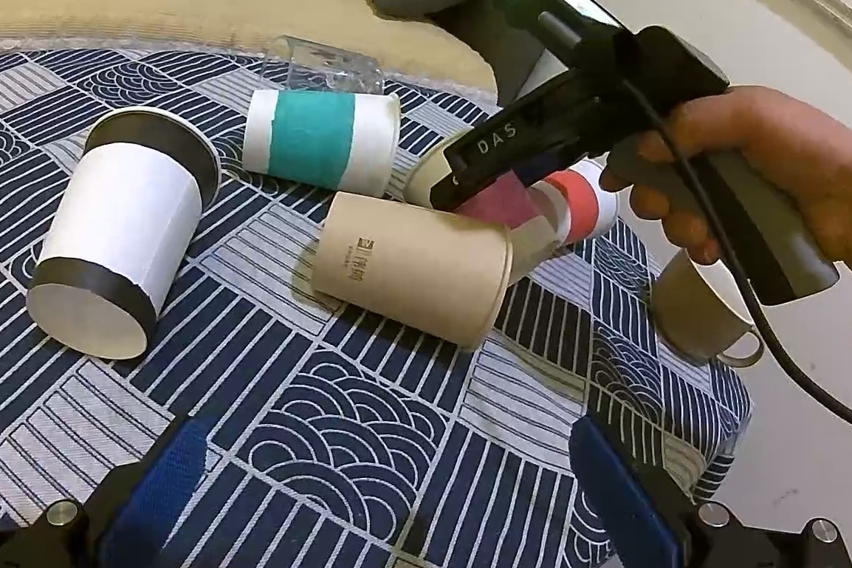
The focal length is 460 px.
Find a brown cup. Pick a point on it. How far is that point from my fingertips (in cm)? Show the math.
Where the fingertips would meet: at (389, 410), depth ≈ 13.1 cm
Brown cup: at (427, 269), depth ≈ 20.4 cm
Ahead = object depth − fingertip depth = 20.4 − 13.1 = 7.3 cm
Right of the fingertips ≈ 1.7 cm
Down from the fingertips ≈ -4.5 cm
Straight-line distance = √(ahead² + right² + down²) = √(7.3² + 1.7² + (-4.5)²) = 8.7 cm
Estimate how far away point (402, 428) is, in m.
0.20
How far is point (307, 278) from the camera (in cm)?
24.1
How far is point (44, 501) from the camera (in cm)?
11.4
